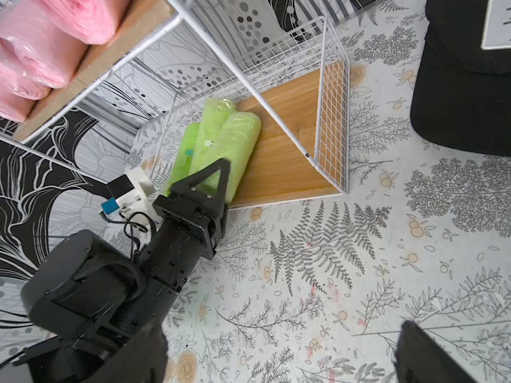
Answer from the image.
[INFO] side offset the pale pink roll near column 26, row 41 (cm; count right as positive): -17.1
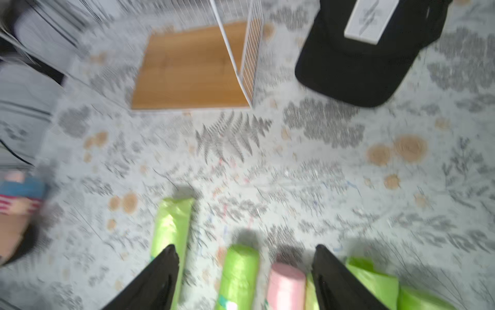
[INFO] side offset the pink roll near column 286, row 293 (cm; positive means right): 5.0
